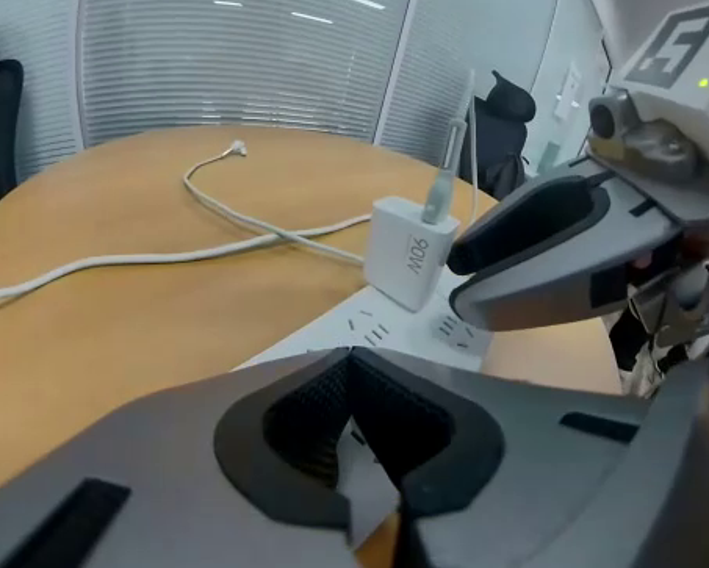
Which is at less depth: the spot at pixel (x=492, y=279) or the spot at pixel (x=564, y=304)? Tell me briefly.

Looks like the spot at pixel (x=564, y=304).

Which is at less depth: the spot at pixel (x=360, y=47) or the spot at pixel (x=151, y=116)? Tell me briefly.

Looks like the spot at pixel (x=151, y=116).

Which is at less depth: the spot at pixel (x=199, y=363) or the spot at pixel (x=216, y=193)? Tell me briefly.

Looks like the spot at pixel (x=199, y=363).

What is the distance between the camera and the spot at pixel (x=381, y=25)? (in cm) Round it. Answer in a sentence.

Its depth is about 50 cm.

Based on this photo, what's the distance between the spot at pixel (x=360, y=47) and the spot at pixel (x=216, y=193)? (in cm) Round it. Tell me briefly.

Best guess: 76 cm.

